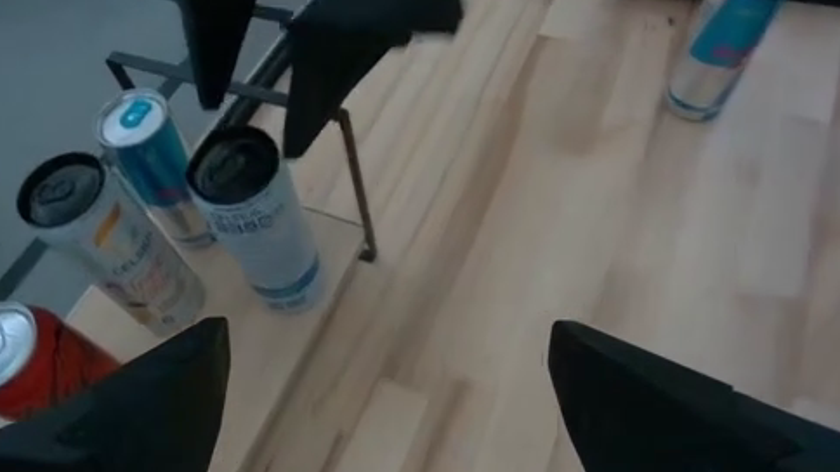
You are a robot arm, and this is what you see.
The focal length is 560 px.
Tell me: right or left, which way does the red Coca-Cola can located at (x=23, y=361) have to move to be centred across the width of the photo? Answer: right
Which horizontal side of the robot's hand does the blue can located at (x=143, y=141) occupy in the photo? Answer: left
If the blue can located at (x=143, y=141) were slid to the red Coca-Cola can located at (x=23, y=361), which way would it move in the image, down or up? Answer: down
